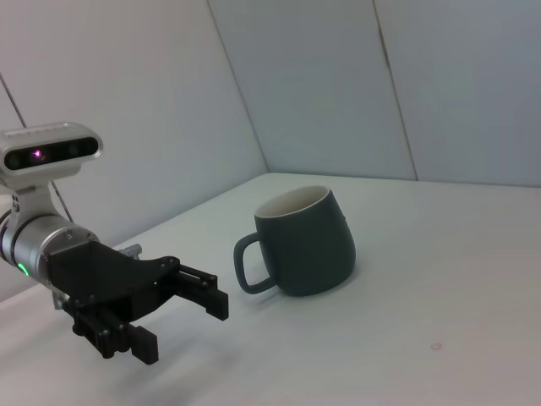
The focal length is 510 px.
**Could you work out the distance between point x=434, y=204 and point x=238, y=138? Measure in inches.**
That's roughly 19.3 inches.

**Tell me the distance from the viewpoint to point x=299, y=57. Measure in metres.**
Approximately 0.800 metres.

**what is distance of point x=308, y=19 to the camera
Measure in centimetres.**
It's 74.6 centimetres away.

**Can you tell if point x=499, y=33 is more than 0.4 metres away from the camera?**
yes

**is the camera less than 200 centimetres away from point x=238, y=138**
yes

